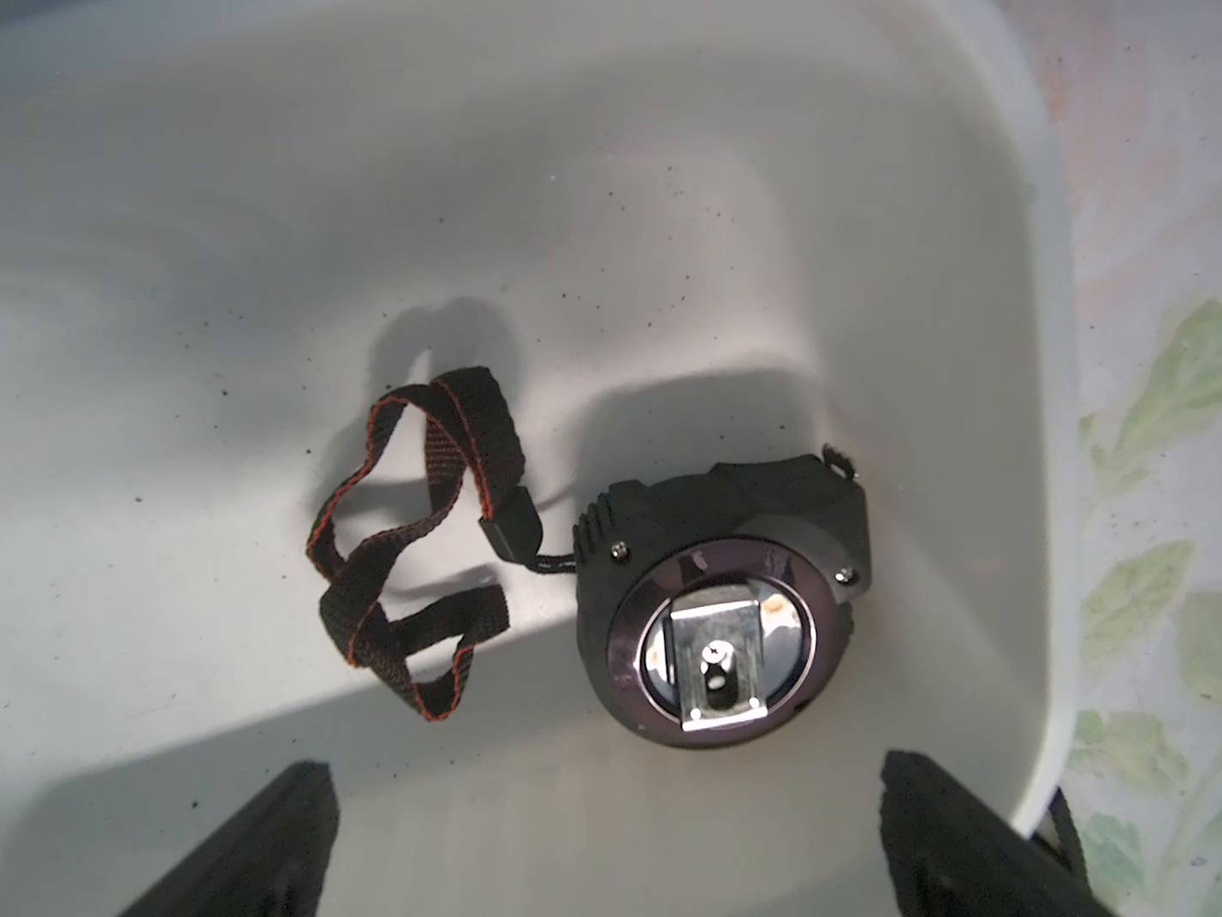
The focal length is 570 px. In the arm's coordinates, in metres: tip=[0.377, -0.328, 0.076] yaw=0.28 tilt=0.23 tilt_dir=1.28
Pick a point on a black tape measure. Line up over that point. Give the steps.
Black tape measure: at (728, 603)
Spot straight below the gripper: (590, 664)
Error right in the image ≈ 0.028 m
Error up in the image ≈ 0.013 m
Image right, in the arm's axes = (cos(yaw), sin(yaw)) = (cos(0.28), sin(0.28)) = (0.961, 0.276)
Image up, in the arm's axes = (-sin(yaw), cos(yaw)) = (-0.276, 0.961)
Move = error right × image right + error up × image up = 0.028 × (0.961, 0.276) + 0.013 × (-0.276, 0.961) = (0.023, 0.020) m
Target = tip + move = (0.377, -0.328) + (0.023, 0.020) = (0.400, -0.308) m
Distance to move = √(0.023² + 0.020²) = 0.030 m
Lined up already (within 0.02 m)? 0.030 ≥ 0.02, so no
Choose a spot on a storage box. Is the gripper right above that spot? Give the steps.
Storage box: at (1047, 315)
Spot straight below the gripper: (590, 664)
Error right in the image ≈ 0.059 m
Error up in the image ≈ 0.067 m
Image right, in the arm's axes = (cos(yaw), sin(yaw)) = (cos(0.28), sin(0.28)) = (0.961, 0.276)
Image up, in the arm's axes = (-sin(yaw), cos(yaw)) = (-0.276, 0.961)
Move = error right × image right + error up × image up = 0.059 × (0.961, 0.276) + 0.067 × (-0.276, 0.961) = (0.038, 0.081) m
Target = tip + move = (0.377, -0.328) + (0.038, 0.081) = (0.415, -0.247) m
Distance to move = √(0.038² + 0.081²) = 0.089 m
Lined up (within 0.02 m)? 0.089 ≥ 0.02, so no
